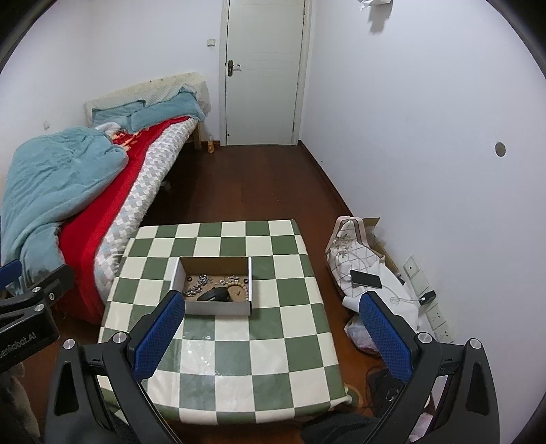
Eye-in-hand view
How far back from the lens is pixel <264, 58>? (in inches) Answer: I'd estimate 65.3 in.
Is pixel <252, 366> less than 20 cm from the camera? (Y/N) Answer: N.
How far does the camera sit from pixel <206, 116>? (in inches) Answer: Maybe 80.3 in.
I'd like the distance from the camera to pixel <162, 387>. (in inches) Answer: Its depth is about 12.0 in.
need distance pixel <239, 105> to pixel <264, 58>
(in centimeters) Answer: About 61.9 cm.
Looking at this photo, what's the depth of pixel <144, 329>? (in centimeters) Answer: Maybe 7.1 cm.
